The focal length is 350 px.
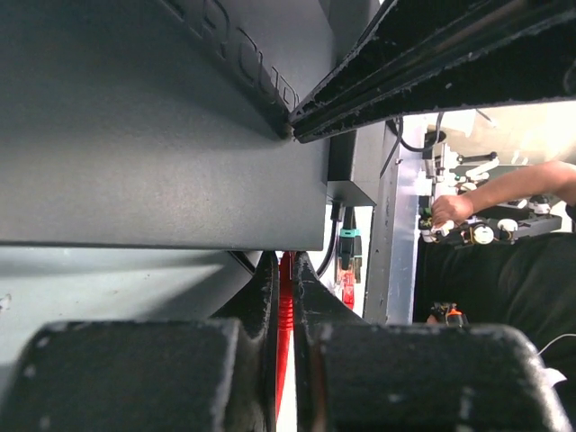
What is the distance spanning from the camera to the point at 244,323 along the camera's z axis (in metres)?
0.078

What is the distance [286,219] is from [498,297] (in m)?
0.855

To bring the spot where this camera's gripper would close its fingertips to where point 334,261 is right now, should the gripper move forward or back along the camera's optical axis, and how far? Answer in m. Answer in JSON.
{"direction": "forward", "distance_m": 0.109}

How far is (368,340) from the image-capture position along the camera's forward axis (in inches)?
1.32

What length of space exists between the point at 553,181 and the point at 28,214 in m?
1.055

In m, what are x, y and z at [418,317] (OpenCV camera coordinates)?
(0.330, 0.254, 0.903)

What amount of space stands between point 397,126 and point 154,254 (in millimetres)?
398

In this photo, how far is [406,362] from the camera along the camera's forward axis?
32 mm

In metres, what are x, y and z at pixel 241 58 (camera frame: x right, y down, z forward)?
(-0.013, -0.040, 0.089)

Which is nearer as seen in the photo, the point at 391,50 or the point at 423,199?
the point at 391,50

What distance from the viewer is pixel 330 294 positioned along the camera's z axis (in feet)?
0.321

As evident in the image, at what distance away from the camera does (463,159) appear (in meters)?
2.460

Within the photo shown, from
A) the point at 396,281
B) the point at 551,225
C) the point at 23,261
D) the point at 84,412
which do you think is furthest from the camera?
the point at 551,225

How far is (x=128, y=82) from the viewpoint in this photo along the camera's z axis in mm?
60

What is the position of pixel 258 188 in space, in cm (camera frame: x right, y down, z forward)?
(-0.9, -0.9, 10.2)

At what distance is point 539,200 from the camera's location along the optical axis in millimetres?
845

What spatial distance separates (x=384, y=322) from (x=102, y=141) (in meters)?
0.474

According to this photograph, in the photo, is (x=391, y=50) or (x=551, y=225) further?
(x=551, y=225)

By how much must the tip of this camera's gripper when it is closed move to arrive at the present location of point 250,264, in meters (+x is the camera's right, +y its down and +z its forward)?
(-0.015, 0.002, 0.001)

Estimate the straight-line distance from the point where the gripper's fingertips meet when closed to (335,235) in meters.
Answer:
0.095

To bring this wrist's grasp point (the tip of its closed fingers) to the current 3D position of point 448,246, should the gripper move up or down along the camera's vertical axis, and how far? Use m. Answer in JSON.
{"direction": "down", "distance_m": 0.052}

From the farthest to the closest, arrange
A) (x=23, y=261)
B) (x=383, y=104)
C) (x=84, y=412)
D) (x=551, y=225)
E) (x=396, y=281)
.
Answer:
1. (x=551, y=225)
2. (x=396, y=281)
3. (x=383, y=104)
4. (x=23, y=261)
5. (x=84, y=412)

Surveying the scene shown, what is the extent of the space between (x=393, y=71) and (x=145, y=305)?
0.296 ft

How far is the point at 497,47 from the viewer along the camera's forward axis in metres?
0.067

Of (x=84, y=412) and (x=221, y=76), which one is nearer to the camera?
(x=84, y=412)

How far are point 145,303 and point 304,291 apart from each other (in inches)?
1.79

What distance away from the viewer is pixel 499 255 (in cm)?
84.4
